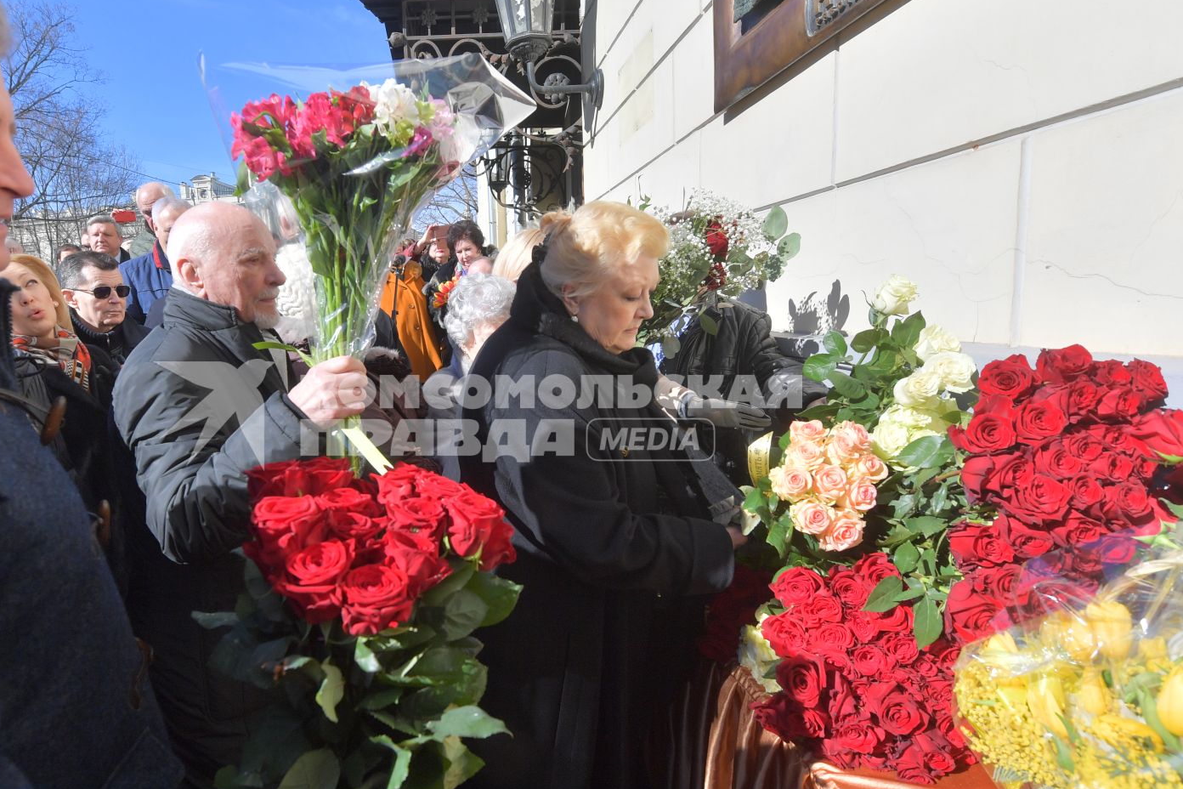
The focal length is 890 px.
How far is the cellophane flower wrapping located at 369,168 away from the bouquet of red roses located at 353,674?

76 cm.

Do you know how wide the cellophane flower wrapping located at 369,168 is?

29 cm.

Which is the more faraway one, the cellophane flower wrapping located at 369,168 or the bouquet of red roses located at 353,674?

The cellophane flower wrapping.

